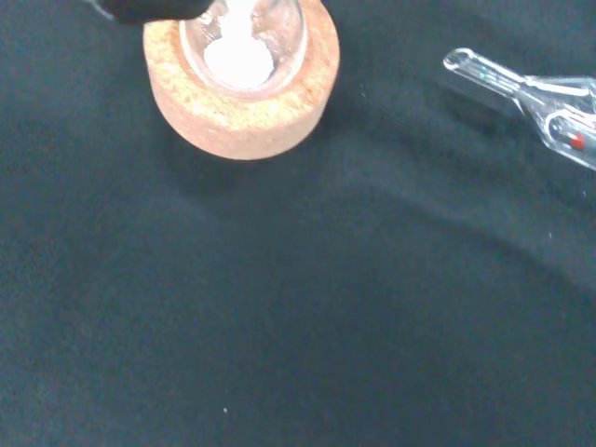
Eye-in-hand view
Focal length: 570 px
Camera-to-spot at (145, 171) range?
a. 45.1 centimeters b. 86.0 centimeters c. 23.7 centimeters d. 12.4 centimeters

c. 23.7 centimeters

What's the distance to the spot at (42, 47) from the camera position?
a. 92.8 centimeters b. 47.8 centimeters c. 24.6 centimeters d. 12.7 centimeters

c. 24.6 centimeters

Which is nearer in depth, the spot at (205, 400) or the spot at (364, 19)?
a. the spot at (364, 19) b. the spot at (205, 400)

b. the spot at (205, 400)

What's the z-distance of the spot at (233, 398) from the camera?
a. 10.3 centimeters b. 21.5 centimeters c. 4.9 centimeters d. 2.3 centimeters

b. 21.5 centimeters

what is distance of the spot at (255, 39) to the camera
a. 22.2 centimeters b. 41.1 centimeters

a. 22.2 centimeters

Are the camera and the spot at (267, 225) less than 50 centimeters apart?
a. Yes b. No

a. Yes

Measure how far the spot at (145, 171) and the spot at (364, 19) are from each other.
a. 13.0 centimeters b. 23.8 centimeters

a. 13.0 centimeters

